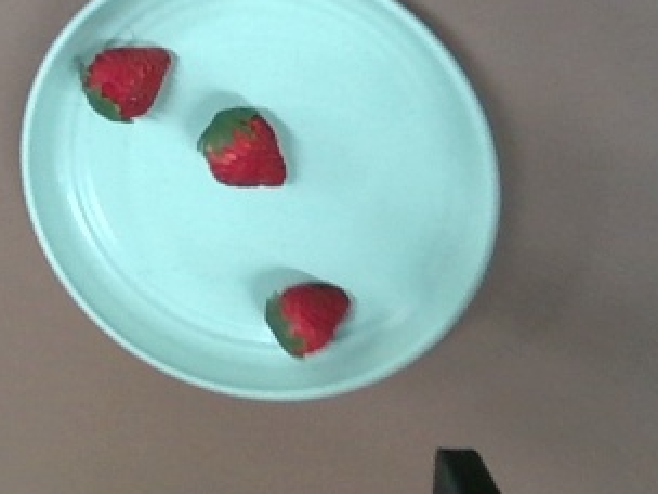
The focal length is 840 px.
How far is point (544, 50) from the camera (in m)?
0.323
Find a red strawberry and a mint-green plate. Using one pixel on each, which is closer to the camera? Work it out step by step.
Red strawberry: pixel (241, 148), depth ≈ 33.2 cm
Mint-green plate: pixel (174, 256), depth ≈ 39.1 cm
Compare the depths: 33.2 < 39.1
Answer: red strawberry
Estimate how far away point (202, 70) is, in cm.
35.3
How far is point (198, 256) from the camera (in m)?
0.388
